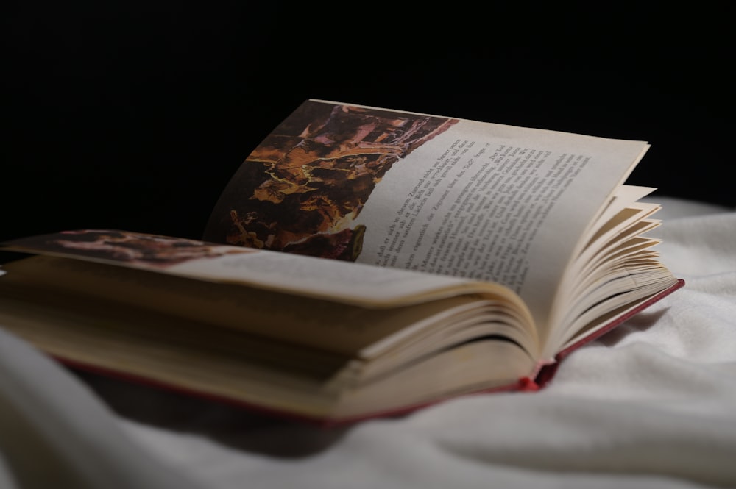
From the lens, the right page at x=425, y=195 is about 56.2 cm away.
